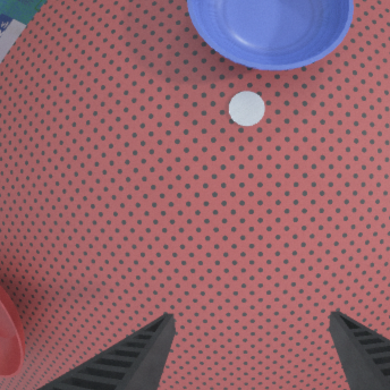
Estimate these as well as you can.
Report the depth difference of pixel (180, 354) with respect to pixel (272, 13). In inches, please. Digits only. 2.1
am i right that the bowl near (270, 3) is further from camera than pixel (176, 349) No
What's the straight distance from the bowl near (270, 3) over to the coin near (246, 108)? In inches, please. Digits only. 3.2
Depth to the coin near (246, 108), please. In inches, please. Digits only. 8.0
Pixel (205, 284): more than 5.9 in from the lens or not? Yes
